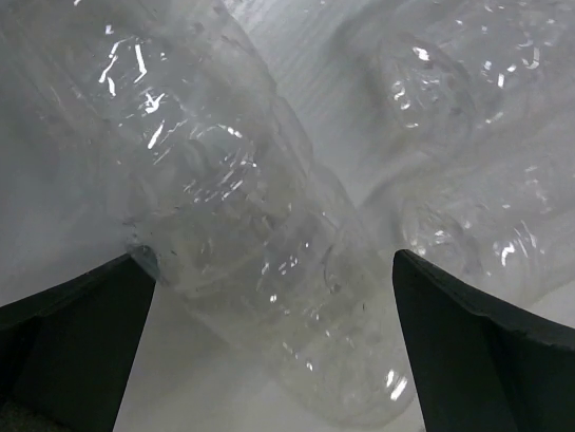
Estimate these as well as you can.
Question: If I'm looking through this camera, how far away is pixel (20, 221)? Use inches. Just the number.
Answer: 5.7

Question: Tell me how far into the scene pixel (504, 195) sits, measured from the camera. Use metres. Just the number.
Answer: 0.215

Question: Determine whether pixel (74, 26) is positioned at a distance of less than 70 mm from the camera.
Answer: no

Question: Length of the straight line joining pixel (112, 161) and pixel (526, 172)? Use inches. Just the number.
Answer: 7.9

